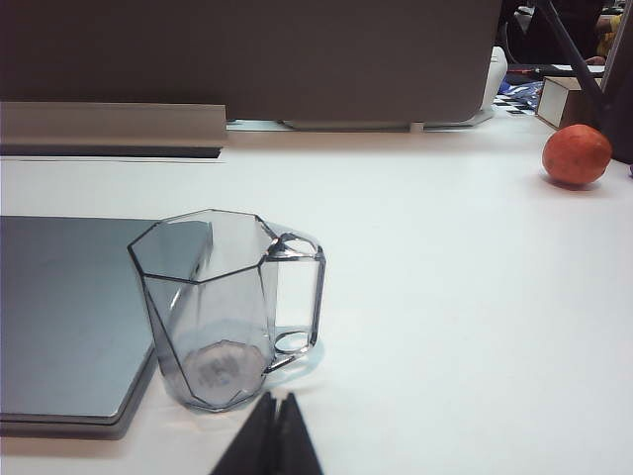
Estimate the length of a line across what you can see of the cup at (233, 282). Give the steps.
Physical span ≈ 11.8 cm
Edges: (215, 209), (261, 389)
Apparent span = √((261 − 215)² + (389 − 209)²) = 186 px
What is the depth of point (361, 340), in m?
0.332
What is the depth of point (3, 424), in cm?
25.2
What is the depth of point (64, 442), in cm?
25.4
